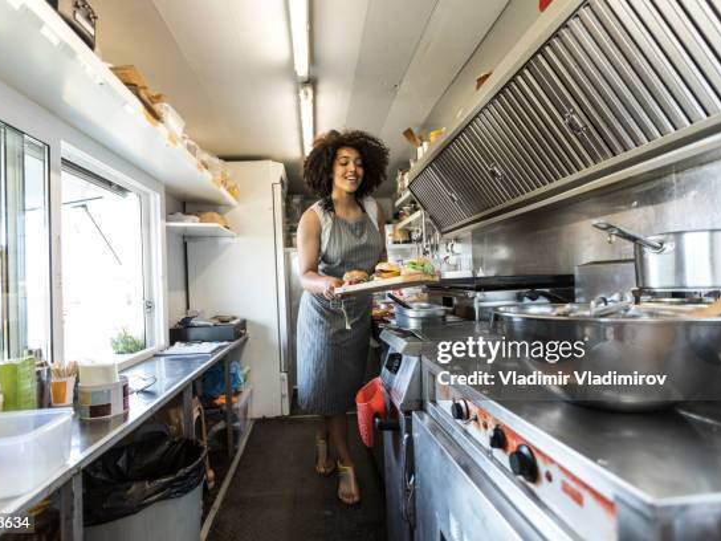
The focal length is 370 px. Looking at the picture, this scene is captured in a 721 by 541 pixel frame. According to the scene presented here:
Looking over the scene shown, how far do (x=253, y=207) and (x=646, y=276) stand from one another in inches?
121

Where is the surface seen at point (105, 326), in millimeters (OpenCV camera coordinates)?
(-1582, 349, 2261)

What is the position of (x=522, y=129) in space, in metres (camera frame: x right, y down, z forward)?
(0.63, -0.55, 1.48)

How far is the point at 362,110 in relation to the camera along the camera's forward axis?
116 inches

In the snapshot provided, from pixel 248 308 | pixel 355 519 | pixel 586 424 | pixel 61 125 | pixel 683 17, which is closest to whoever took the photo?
pixel 586 424

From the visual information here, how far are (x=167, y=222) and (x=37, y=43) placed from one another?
181 cm

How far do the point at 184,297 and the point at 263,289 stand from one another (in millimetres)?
688

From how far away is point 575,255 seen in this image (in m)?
1.64

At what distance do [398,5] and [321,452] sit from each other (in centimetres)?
250

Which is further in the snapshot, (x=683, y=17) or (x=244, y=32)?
(x=244, y=32)

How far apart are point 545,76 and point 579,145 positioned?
251mm

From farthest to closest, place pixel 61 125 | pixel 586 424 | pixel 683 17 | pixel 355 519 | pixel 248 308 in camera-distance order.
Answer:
1. pixel 248 308
2. pixel 355 519
3. pixel 61 125
4. pixel 683 17
5. pixel 586 424

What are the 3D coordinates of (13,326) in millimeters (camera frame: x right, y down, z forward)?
(-1223, 199, 1277)

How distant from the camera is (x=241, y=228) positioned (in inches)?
135

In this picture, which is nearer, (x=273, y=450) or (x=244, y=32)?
(x=244, y=32)

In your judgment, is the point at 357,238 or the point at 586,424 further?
the point at 357,238

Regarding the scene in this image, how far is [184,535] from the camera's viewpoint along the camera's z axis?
1.27 m

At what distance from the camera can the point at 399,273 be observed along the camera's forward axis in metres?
1.58

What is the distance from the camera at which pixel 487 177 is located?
74.8 inches

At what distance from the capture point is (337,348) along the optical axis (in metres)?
1.95

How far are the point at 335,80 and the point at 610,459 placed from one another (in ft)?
8.22

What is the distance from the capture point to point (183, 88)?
2.42 meters

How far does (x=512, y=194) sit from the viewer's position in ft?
5.84
